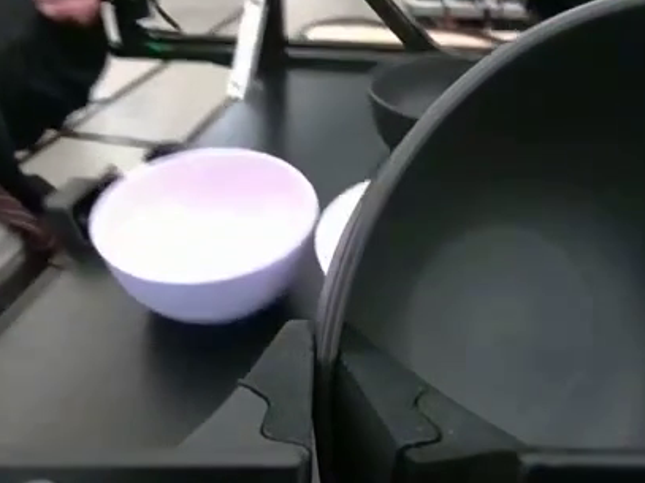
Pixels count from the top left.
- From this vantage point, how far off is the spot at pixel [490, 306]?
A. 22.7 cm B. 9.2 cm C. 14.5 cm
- C. 14.5 cm
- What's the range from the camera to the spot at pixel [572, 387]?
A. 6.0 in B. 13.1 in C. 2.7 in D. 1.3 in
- A. 6.0 in
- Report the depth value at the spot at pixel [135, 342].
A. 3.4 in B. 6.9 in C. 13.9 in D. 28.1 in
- C. 13.9 in
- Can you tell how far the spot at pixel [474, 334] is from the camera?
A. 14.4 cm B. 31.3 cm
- A. 14.4 cm
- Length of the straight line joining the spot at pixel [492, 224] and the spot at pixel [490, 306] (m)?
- 0.023 m
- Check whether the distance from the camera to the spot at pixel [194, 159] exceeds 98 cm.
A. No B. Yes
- A. No
